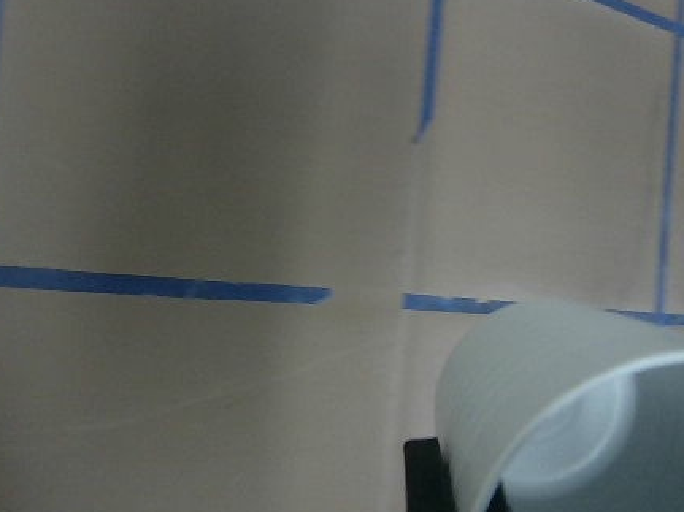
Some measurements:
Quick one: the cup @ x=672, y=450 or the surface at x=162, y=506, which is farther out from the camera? The surface at x=162, y=506.
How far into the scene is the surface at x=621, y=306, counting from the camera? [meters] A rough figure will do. 0.56 m.
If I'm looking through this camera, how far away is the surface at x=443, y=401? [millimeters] 178 mm.
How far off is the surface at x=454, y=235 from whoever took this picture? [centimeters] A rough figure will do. 48 cm.
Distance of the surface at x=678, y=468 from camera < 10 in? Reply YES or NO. YES.
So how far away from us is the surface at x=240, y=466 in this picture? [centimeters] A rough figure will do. 42 cm.
